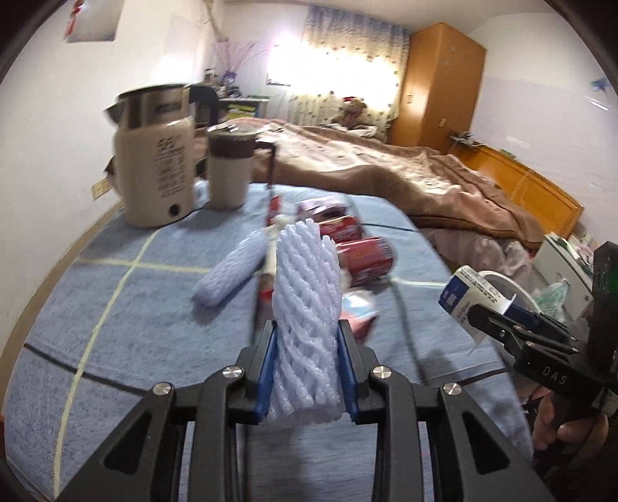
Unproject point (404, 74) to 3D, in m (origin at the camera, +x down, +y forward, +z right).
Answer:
(-2.127, 1.824, 1.097)

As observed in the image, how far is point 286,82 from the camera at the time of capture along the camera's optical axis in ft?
6.779

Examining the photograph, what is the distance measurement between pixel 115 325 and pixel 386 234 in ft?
1.353

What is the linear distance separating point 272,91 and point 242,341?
9.216ft

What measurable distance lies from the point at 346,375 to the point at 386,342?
0.523ft

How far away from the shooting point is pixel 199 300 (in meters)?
0.216

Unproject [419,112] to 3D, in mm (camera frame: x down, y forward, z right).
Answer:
(-1417, 1676, 1053)

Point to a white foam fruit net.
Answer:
[305,301]

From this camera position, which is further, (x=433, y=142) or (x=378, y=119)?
(x=378, y=119)

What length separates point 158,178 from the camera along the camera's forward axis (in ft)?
0.906

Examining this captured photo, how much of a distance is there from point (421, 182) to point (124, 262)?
117.4 cm

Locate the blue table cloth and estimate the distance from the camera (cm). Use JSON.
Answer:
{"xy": [116, 309], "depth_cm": 18.7}

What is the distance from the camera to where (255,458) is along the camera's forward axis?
0.398 feet

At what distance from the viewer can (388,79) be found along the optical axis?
1922mm

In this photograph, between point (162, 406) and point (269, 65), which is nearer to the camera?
point (162, 406)

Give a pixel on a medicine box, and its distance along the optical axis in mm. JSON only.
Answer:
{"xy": [471, 290], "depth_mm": 160}

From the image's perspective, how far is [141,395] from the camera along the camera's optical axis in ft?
0.443

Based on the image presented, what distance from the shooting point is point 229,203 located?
37.7 cm

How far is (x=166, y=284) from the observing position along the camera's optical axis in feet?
0.752

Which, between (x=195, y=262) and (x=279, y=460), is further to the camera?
(x=195, y=262)
